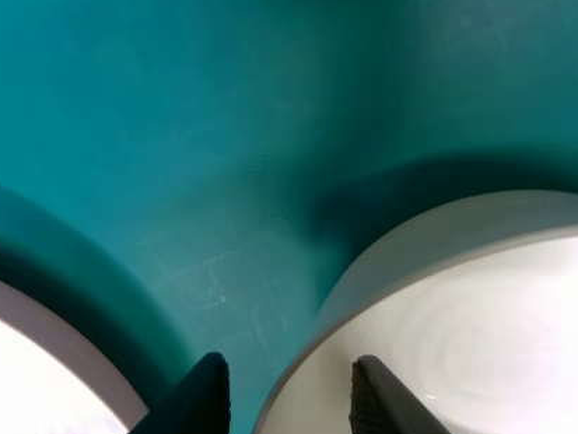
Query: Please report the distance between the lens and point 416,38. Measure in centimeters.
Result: 9.9 centimeters
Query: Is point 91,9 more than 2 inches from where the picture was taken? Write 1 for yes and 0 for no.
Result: 1
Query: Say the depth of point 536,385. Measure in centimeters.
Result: 12.5 centimeters
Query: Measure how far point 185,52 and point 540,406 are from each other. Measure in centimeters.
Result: 13.5 centimeters
